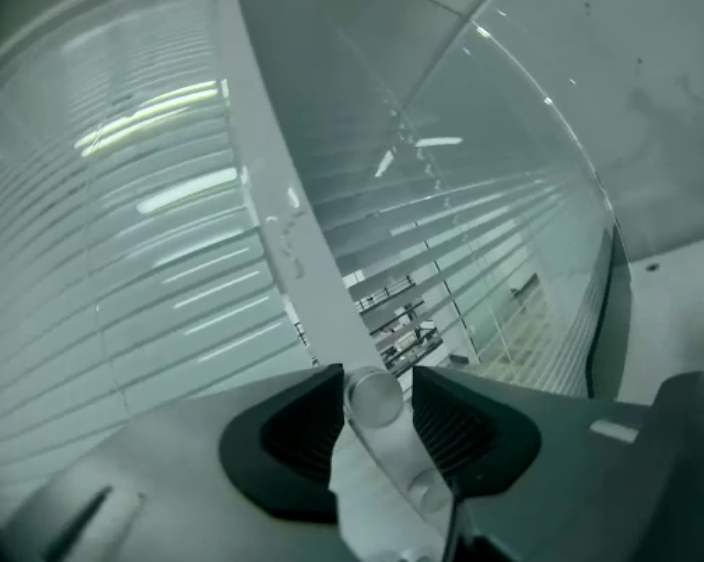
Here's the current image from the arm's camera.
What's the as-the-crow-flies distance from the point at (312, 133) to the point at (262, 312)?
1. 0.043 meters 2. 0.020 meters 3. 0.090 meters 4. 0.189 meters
4.
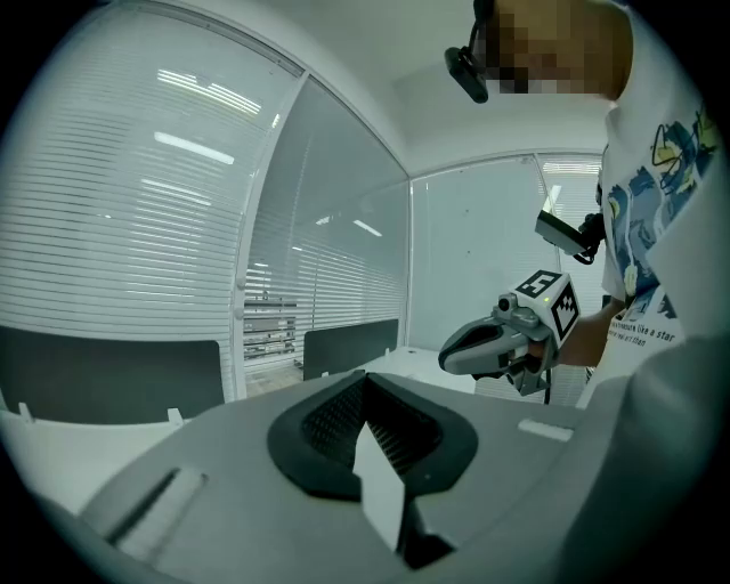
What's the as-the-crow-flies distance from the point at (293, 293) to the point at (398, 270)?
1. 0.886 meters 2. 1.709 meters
1.
